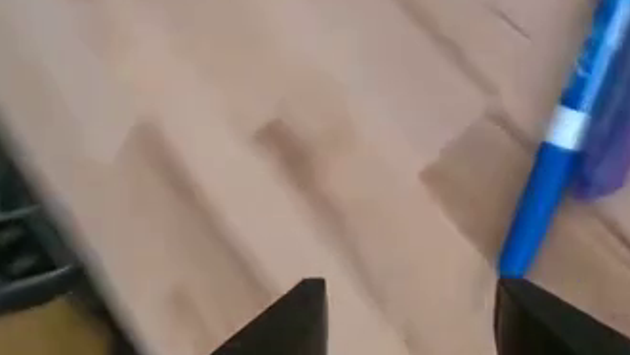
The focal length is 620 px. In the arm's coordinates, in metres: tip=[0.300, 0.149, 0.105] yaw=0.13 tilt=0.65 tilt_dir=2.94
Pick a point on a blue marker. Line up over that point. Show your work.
Blue marker: at (548, 182)
Going straight down, the gripper lands at: (597, 208)
Error right in the picture ≈ -0.012 m
Error up in the picture ≈ 0.009 m
Picture right, in the arm's axes = (cos(yaw), sin(yaw)) = (cos(0.13), sin(0.13)) = (0.992, 0.130)
Picture up, in the arm's axes = (-sin(yaw), cos(yaw)) = (-0.130, 0.992)
Move = error right × picture right + error up × picture up = -0.012 × (0.992, 0.130) + 0.009 × (-0.130, 0.992) = (-0.013, 0.007) m
Goal = tip + move = (0.300, 0.149) + (-0.013, 0.007) = (0.287, 0.156) m
Distance to move = √((-0.013)² + 0.007²) = 0.015 m
Lined up before moving (within 0.02 m)? 0.015 < 0.02, so yes
